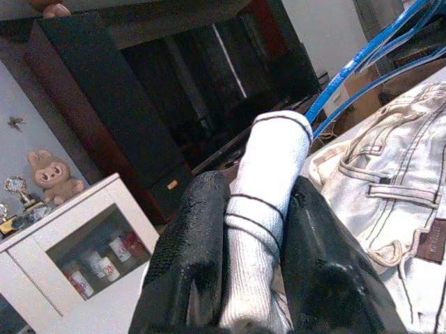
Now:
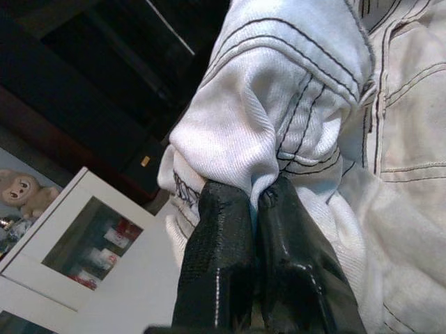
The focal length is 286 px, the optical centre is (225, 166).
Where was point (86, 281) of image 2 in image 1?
[77, 283]
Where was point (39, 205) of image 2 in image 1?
[62, 193]
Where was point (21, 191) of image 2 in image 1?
[52, 175]
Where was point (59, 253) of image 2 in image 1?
[64, 247]
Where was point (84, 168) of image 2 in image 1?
[116, 174]
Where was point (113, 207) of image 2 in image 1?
[129, 219]
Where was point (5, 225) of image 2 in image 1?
[26, 202]
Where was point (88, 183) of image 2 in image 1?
[114, 189]
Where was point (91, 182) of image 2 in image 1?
[117, 190]
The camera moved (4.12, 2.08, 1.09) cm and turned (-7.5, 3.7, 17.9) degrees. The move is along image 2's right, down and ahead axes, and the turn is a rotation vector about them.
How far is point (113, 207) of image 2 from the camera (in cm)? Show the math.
Match in image 1: (129, 219)
Lens distortion: small
Corrected for the turn = (129, 219) rotated by (7.5, -3.7, -17.9) degrees = (126, 212)
Parallax in x = 126 - 113 = 13 px
Pixels from centre = 126 - 225 = -99 px
Depth = (focal length · move right - pixels from centre · move ahead) / parallax = (286 · 4.12 - (-99) · 1.09) / 13 = (1178.32 - (-107.91)) / 13 = 1286.23 / 13 = 98.9 cm
